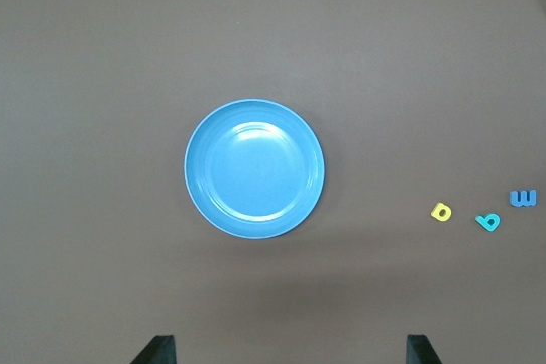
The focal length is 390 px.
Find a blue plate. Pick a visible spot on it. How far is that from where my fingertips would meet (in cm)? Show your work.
Where the fingertips would meet: at (292, 343), depth ≈ 16.4 cm
Blue plate: at (254, 165), depth ≈ 56.9 cm
Ahead = object depth − fingertip depth = 56.9 − 16.4 = 40.5 cm
Right of the fingertips ≈ -8.0 cm
Down from the fingertips ≈ -10.6 cm
Distance = √(ahead² + right² + down²) = √(40.5² + (-8.0)² + (-10.6)²) = 42.6 cm
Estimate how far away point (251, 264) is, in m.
0.593
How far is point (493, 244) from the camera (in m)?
0.591
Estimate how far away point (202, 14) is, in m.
0.546
